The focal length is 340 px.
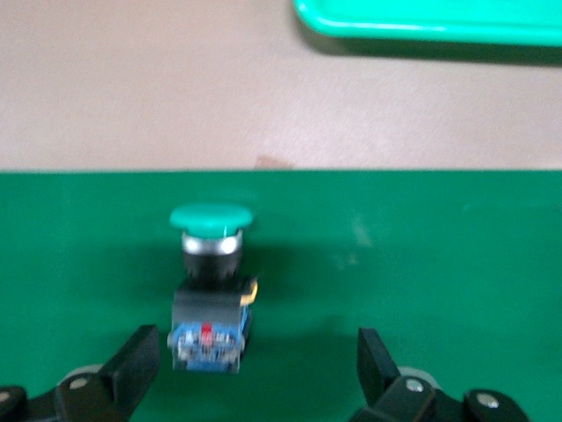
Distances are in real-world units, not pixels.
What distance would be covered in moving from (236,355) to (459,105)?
222mm

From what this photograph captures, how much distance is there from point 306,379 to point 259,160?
0.485 feet

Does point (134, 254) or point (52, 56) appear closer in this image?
point (134, 254)

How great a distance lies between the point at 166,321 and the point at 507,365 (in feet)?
0.603

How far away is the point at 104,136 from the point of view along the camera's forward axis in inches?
10.04

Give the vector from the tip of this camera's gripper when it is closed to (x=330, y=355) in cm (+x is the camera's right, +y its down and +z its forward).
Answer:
(3.6, 1.7, 1.8)

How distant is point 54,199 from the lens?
0.601 ft

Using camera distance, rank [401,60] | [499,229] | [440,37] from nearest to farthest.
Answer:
[499,229] < [440,37] < [401,60]

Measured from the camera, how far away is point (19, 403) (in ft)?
0.328

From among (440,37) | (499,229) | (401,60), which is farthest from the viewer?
(401,60)

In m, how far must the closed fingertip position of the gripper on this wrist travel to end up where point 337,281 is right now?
0.048

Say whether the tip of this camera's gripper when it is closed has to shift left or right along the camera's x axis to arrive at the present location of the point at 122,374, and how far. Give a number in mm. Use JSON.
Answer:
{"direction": "left", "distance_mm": 45}

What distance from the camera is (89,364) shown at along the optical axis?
0.188 meters

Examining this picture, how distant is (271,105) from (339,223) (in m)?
0.115

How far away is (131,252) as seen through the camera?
0.183 m

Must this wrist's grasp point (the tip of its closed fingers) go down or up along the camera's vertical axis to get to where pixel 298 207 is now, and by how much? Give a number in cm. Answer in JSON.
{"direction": "up", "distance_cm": 6.2}

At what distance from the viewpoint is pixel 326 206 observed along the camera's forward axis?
178 millimetres

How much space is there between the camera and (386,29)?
21.6cm

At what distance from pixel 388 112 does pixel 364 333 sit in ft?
0.544

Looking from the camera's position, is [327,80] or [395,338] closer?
[395,338]

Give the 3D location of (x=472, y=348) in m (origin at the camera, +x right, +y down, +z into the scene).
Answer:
(0.100, 0.072, 0.178)

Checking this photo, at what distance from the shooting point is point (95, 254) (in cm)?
18.4

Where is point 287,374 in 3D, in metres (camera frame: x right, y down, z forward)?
(0.002, 0.088, 0.183)

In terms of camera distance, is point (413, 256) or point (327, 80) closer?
point (413, 256)

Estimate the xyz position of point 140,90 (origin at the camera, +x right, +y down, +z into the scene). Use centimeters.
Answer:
(-10.6, -9.1, 25.2)

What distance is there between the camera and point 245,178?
0.586ft
